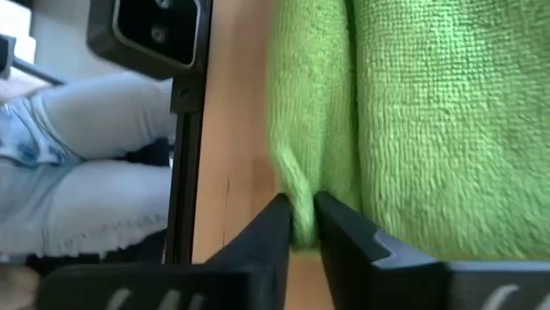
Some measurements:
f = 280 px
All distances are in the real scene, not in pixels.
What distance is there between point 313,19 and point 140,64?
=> 84mm
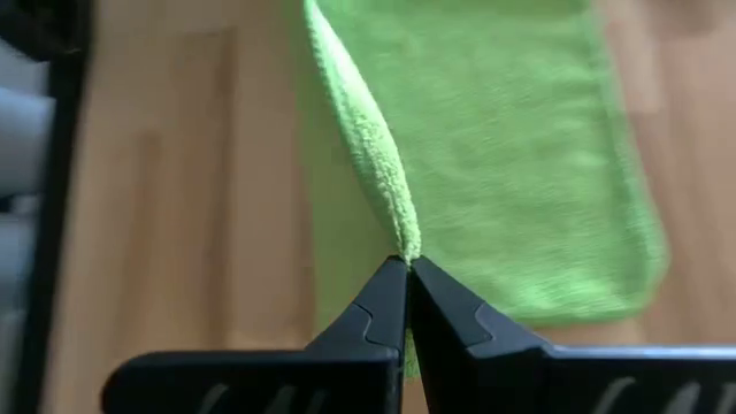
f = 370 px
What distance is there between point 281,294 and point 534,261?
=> 139mm
